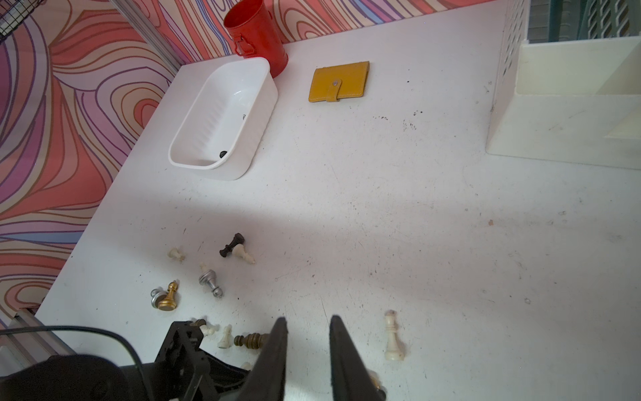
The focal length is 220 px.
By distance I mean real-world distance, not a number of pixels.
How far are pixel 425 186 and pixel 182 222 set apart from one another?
1.398 ft

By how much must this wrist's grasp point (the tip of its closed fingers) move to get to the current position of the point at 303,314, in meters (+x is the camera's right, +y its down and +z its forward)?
(-0.009, 0.087, 0.194)

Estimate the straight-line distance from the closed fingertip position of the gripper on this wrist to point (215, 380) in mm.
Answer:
189

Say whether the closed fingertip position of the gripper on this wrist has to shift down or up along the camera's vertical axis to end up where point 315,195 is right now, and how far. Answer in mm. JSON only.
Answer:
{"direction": "up", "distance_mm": 57}

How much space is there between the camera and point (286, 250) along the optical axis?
1.095ft

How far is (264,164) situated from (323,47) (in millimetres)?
295

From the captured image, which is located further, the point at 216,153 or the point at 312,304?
the point at 216,153

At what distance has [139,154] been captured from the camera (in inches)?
23.40

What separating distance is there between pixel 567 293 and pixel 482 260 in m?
0.068

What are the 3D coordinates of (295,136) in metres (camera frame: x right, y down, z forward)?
(-0.026, -0.111, 0.423)

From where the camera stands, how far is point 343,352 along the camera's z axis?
72mm

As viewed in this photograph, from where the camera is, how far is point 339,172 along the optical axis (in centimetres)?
35.7

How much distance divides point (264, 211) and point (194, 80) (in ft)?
1.700

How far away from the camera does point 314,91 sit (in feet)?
1.428

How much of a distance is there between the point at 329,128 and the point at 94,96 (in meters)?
0.634

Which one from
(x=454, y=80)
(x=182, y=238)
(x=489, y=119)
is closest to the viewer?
(x=489, y=119)

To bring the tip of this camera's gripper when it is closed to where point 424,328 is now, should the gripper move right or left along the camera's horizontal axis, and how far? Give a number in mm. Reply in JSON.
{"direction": "right", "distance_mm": 123}

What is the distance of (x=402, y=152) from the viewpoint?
332mm

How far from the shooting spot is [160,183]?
509 millimetres

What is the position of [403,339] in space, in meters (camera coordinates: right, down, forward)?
(0.102, 0.141, 0.243)

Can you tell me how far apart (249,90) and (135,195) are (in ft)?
1.154

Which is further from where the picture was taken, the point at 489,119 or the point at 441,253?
the point at 489,119

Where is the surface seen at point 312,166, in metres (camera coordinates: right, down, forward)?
(0.005, -0.053, 0.381)

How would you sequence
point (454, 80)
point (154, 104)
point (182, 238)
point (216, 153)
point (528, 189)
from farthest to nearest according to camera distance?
point (154, 104) > point (216, 153) > point (182, 238) > point (454, 80) > point (528, 189)

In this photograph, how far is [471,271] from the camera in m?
0.246

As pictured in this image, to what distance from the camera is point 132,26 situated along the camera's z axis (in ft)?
2.101

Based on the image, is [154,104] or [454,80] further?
[154,104]
